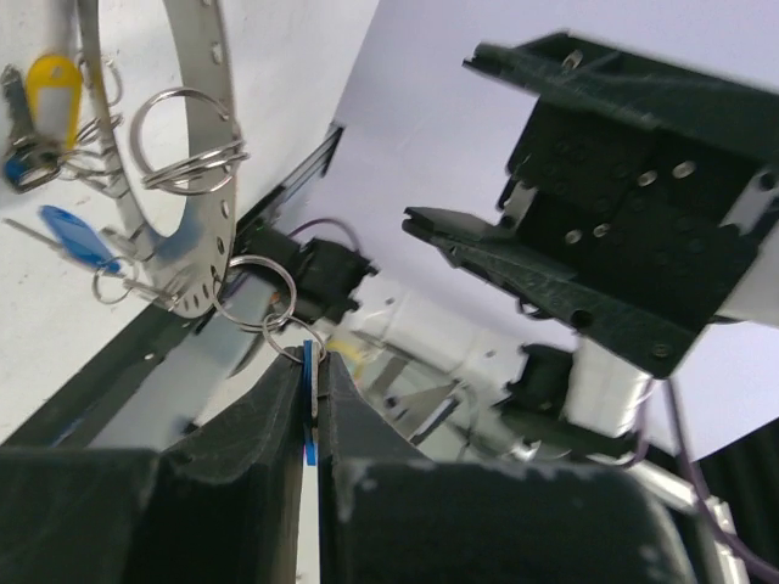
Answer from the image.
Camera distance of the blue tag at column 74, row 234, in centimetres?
26.3 centimetres
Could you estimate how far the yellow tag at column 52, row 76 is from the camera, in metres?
0.202 metres
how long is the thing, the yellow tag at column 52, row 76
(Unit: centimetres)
3.3 centimetres
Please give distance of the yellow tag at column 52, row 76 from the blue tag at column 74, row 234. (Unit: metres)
0.084 metres
